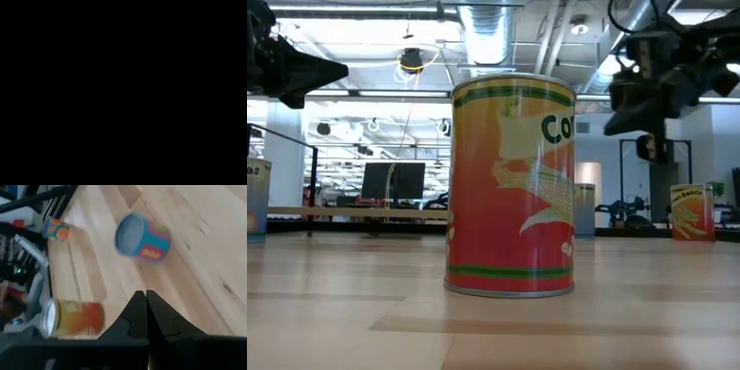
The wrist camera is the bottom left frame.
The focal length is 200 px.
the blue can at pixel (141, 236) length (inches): 3
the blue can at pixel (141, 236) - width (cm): 6
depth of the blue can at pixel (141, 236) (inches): 11
